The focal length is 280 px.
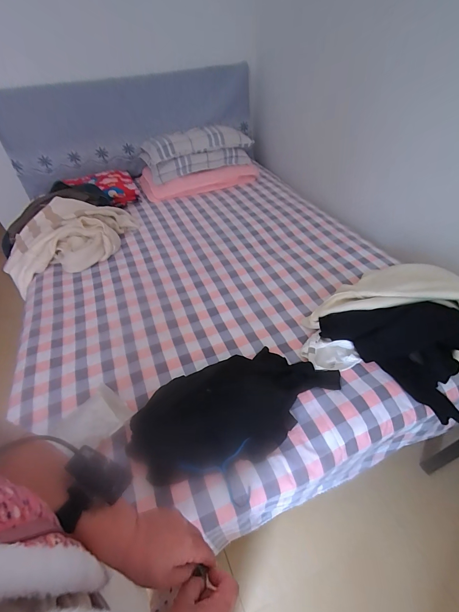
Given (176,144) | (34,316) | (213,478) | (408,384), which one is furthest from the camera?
(176,144)

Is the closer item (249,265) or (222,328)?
(222,328)

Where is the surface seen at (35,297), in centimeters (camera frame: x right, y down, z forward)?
(-80.0, -3.2, 114.6)

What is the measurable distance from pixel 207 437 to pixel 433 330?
64.8 centimetres

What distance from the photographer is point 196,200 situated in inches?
66.83

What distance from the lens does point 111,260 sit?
126.7 cm

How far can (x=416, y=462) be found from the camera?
1.134 metres

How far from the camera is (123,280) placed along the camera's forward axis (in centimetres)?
117.4

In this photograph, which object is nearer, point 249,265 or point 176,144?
point 249,265

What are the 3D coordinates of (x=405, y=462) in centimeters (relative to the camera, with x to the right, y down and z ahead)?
(73.0, 65.2, 113.8)

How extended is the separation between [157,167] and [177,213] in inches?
12.26

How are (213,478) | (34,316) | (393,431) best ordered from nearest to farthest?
(213,478), (393,431), (34,316)

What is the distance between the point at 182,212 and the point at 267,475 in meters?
1.418

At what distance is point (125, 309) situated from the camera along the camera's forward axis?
41.20 inches

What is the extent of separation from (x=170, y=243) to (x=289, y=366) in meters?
0.898

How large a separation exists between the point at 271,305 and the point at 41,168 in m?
1.772

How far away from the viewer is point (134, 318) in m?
0.996

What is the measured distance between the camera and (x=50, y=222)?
136.8 centimetres

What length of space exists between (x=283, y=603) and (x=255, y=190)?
1.899 metres

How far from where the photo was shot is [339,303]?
0.895m

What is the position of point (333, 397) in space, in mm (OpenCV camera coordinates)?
(282, 249, 749)

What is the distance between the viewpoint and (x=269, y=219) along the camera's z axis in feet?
4.836

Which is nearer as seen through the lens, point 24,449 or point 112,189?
point 24,449
